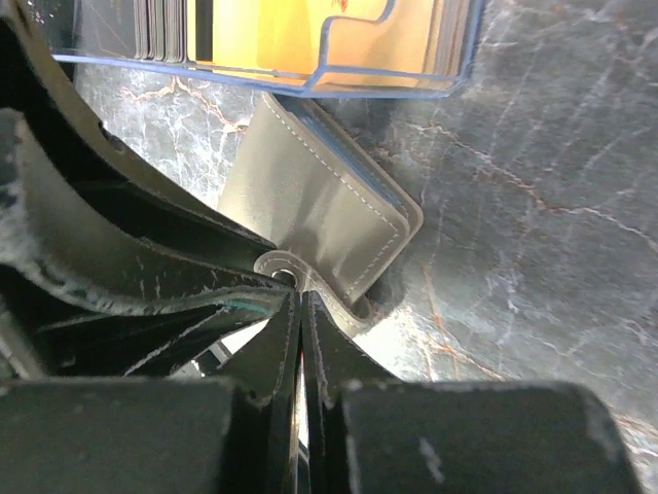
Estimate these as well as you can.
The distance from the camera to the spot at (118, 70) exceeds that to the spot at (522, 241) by 5.1 inches.
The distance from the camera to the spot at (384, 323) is 6.5 inches.
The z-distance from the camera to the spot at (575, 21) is 4.2 inches.
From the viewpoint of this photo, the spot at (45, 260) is 2.2 inches away.
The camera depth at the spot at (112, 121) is 10.9 inches.
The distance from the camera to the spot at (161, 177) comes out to 4.8 inches.
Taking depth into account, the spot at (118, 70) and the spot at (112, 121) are 1.3 inches apart.
